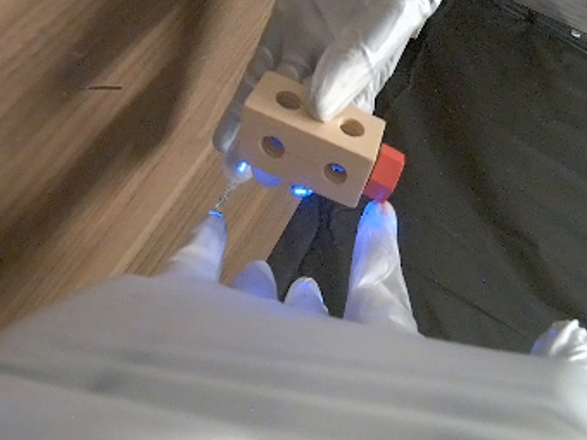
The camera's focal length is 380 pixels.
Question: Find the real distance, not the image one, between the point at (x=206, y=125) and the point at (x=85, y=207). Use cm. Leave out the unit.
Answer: 12.0

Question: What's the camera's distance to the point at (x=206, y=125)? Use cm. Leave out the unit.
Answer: 34.2

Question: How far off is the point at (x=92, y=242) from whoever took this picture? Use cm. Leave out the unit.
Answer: 27.5

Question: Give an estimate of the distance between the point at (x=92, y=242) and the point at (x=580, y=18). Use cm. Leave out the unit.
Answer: 238.0

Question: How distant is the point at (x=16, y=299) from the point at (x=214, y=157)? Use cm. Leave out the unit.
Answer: 18.8

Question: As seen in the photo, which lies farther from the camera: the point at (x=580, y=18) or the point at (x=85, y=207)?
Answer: point at (x=580, y=18)

